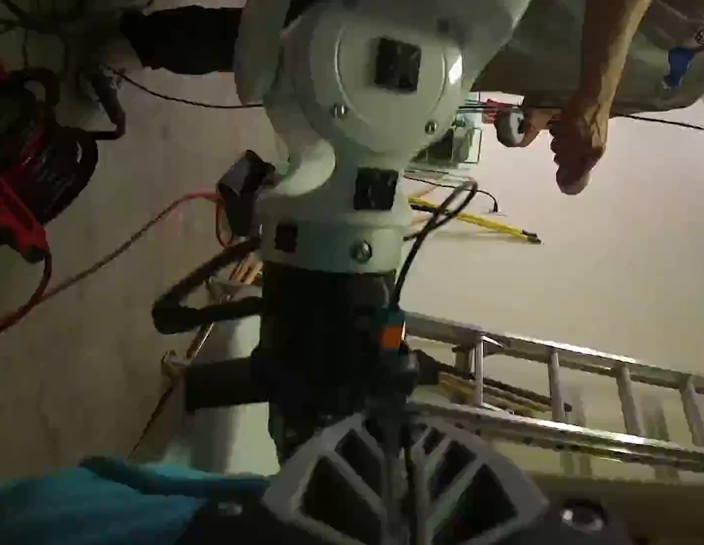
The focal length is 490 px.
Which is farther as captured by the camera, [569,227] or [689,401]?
[569,227]

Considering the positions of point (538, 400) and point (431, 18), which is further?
point (538, 400)

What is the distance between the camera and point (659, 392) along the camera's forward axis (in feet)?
6.112

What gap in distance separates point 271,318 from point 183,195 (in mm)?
1523

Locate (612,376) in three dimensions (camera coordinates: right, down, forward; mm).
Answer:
(1056, 422, 1833)

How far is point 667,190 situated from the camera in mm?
2890

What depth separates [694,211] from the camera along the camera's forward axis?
2.723 m

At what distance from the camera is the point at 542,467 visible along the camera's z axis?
1743 mm

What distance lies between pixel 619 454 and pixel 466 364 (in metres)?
0.648

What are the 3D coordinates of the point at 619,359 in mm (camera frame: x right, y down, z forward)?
(1054, 342, 1776)

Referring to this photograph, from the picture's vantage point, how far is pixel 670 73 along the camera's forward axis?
90.9 cm

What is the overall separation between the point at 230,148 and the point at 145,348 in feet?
2.863

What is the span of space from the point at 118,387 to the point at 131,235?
0.432 m

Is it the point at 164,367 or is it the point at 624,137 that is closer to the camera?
the point at 164,367

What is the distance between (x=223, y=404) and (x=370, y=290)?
0.100 metres

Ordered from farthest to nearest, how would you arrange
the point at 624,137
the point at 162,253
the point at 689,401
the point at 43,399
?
the point at 624,137 > the point at 689,401 > the point at 162,253 > the point at 43,399

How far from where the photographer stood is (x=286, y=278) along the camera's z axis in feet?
0.753

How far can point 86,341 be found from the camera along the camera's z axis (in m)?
1.231

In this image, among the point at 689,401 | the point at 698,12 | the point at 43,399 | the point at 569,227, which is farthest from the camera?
the point at 569,227

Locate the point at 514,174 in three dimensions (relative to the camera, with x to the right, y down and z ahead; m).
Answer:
(1.039, -0.644, 3.025)

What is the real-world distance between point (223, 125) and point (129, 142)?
57.6 centimetres

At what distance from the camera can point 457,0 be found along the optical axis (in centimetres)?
18.9

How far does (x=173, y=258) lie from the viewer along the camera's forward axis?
5.284 feet
